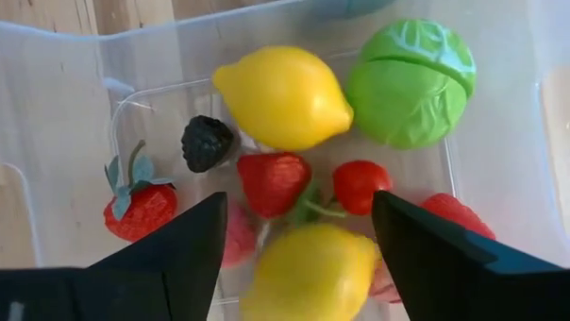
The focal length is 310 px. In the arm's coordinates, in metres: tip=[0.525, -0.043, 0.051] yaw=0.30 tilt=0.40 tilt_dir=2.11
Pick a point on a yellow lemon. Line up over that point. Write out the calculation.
Yellow lemon: pixel (309, 273)
Going straight down, the gripper lands at: (303, 195)
Gap right in the image ~ 0.002 m
Gap up in the image ~ -0.028 m
Image right, in the arm's axes = (cos(yaw), sin(yaw)) = (cos(0.30), sin(0.30)) = (0.955, 0.296)
Image up, in the arm's axes = (-sin(yaw), cos(yaw)) = (-0.296, 0.955)
Move = gap right * image right + gap up * image up = 0.002 * (0.955, 0.296) + (-0.028) * (-0.296, 0.955) = (0.010, -0.026) m
New position = tip + move = (0.525, -0.043) + (0.010, -0.026) = (0.535, -0.069) m
Distance to move = sqrt(0.010**2 + (-0.026)**2) = 0.028 m
Lined up before the move (within 0.02 m)? 0.028 >= 0.02, so no
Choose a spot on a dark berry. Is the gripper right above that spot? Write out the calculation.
Dark berry: pixel (208, 142)
Going straight down, the gripper lands at: (303, 195)
Gap right in the image ~ -0.045 m
Gap up in the image ~ 0.024 m
Image right, in the arm's axes = (cos(yaw), sin(yaw)) = (cos(0.30), sin(0.30)) = (0.955, 0.296)
Image up, in the arm's axes = (-sin(yaw), cos(yaw)) = (-0.296, 0.955)
Move = gap right * image right + gap up * image up = -0.045 * (0.955, 0.296) + 0.024 * (-0.296, 0.955) = (-0.050, 0.010) m
New position = tip + move = (0.525, -0.043) + (-0.050, 0.010) = (0.475, -0.033) m
Distance to move = sqrt((-0.050)**2 + 0.010**2) = 0.051 m
Lined up (within 0.02 m)? 0.051 >= 0.02, so no
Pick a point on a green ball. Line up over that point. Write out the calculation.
Green ball: pixel (412, 71)
Going straight down, the gripper lands at: (303, 195)
Gap right in the image ~ 0.040 m
Gap up in the image ~ 0.048 m
Image right, in the arm's axes = (cos(yaw), sin(yaw)) = (cos(0.30), sin(0.30)) = (0.955, 0.296)
Image up, in the arm's axes = (-sin(yaw), cos(yaw)) = (-0.296, 0.955)
Move = gap right * image right + gap up * image up = 0.040 * (0.955, 0.296) + 0.048 * (-0.296, 0.955) = (0.024, 0.058) m
New position = tip + move = (0.525, -0.043) + (0.024, 0.058) = (0.549, 0.015) m
Distance to move = sqrt(0.024**2 + 0.058**2) = 0.063 m
Lined up before the move (within 0.02 m)? 0.063 >= 0.02, so no
